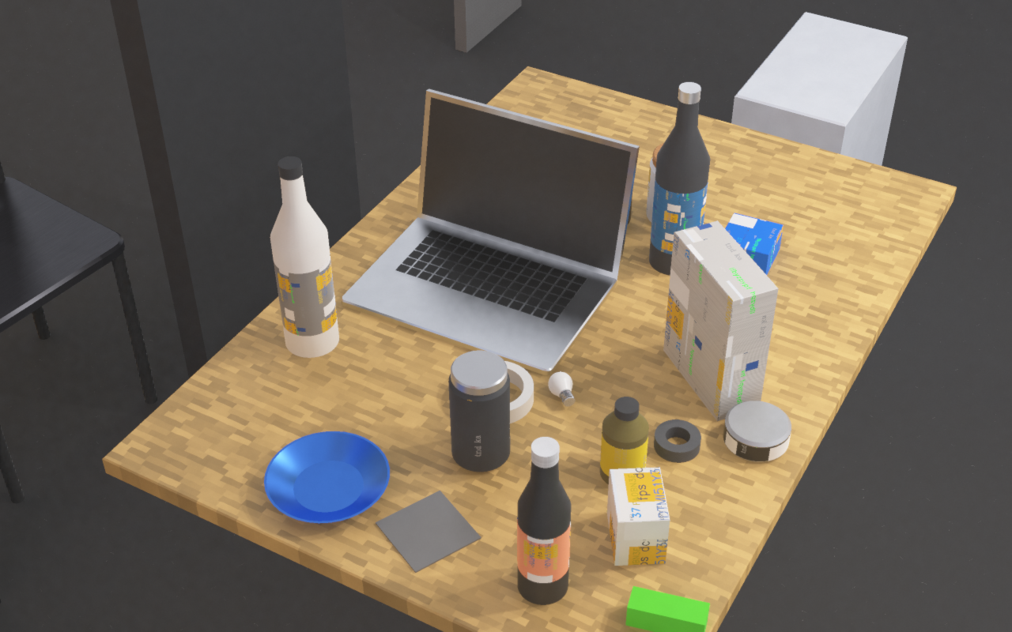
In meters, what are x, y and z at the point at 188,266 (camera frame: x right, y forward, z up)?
(-0.649, 2.843, 0.101)

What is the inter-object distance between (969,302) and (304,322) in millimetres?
2123

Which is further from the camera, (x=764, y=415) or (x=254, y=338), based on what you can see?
(x=254, y=338)

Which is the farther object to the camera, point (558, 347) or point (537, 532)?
point (558, 347)

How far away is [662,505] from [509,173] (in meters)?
0.643

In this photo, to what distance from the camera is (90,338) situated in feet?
11.092

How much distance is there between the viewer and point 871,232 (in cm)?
215.5

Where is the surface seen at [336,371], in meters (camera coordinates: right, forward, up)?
(-0.234, 1.919, -0.077)

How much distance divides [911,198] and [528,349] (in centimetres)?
72.0

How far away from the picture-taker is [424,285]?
2.042m

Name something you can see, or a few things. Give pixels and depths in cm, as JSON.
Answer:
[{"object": "bottle", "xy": [303, 269], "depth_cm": 184.0}, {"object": "bulb", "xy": [562, 387], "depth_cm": 185.4}]

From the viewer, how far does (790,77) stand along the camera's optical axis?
9.973ft

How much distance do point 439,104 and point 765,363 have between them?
636mm

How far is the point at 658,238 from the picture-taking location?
6.721 ft

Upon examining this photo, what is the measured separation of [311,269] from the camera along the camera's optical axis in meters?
1.845

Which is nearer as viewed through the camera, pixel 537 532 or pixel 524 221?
pixel 537 532

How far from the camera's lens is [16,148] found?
402.2cm

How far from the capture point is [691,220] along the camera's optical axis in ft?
6.602
